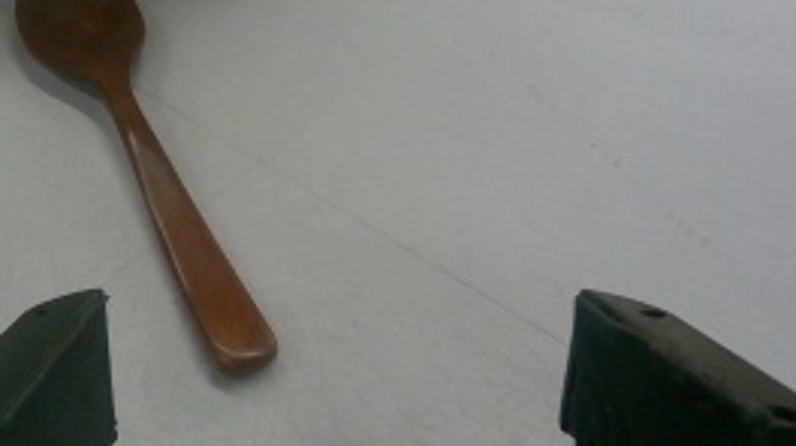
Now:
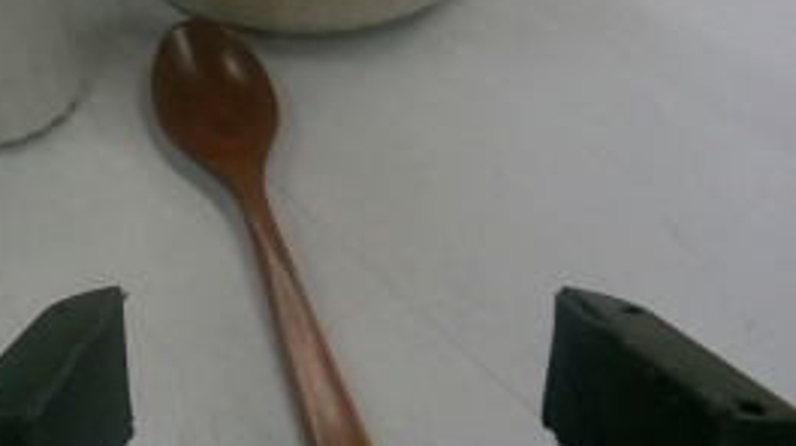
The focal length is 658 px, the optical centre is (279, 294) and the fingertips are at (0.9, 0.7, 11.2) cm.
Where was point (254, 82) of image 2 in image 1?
out of view
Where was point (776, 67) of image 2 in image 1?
out of view
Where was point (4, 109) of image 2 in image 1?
out of view
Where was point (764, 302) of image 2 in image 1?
[629, 144]
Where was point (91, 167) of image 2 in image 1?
out of view
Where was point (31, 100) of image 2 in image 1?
out of view
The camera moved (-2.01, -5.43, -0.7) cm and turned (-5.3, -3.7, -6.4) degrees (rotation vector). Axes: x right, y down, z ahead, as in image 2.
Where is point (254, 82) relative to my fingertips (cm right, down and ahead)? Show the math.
In image 1: out of view, so can't triangulate
Estimated depth ~ 22.2 cm
Right of the camera = (x - centre x) * depth / focal length = (254 - 279) * 22.2 / 658 = -0.8 cm
Down from the camera = (y - centre y) * depth / focal length = (82 - 294) * 22.2 / 658 = -7.2 cm
Offset = (right, down, depth) - fingertips = (-0.8, -7.2, 22.2) - (0.9, 0.7, 11.2) = (-1.7, -7.9, 11.0) cm
Would the fingertips close on that exact spot? no
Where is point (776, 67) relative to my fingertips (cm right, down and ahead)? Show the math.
In image 1: out of view, so can't triangulate
Estimated depth ~ 25.4 cm
Right of the camera ~ 19.4 cm
Down from the camera ~ -8.9 cm
Offset = (right, down, depth) - fingertips = (19.4, -8.9, 25.4) - (0.9, 0.7, 11.2) = (18.5, -9.6, 14.2) cm
Would the fingertips close on that exact spot? no
